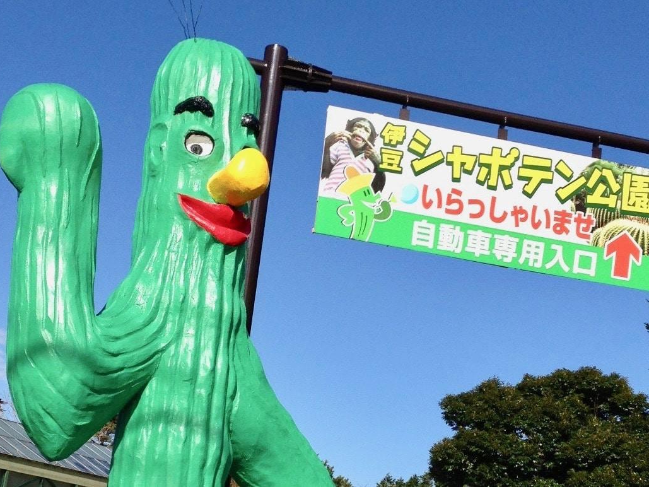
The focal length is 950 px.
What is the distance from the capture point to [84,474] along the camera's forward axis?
55.6 ft

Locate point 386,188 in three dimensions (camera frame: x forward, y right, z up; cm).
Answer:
(618, 41, 36)

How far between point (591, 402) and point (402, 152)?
19.4 metres

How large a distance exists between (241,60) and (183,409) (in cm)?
164

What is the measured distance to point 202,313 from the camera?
3.95m

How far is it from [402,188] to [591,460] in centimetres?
1706

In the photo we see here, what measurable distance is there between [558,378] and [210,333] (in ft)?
70.1

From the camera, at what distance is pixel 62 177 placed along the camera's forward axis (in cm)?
368

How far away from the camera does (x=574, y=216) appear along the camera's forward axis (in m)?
6.36

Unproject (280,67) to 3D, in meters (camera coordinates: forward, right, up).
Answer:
(5.45, -0.25, 1.01)

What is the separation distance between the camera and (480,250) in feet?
20.0

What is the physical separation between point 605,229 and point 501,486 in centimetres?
1661

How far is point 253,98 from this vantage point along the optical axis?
440 centimetres

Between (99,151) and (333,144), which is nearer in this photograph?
(99,151)

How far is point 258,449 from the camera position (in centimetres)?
403

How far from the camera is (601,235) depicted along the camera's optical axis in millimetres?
6313

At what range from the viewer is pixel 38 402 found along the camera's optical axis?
3513 mm

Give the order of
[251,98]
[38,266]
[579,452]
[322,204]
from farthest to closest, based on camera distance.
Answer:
1. [579,452]
2. [322,204]
3. [251,98]
4. [38,266]

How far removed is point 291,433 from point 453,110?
2706 mm

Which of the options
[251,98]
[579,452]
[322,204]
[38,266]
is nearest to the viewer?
[38,266]

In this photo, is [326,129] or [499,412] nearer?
[326,129]

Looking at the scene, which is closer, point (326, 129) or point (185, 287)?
point (185, 287)

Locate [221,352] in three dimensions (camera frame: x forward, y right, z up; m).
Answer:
(3.93, -0.43, -0.45)
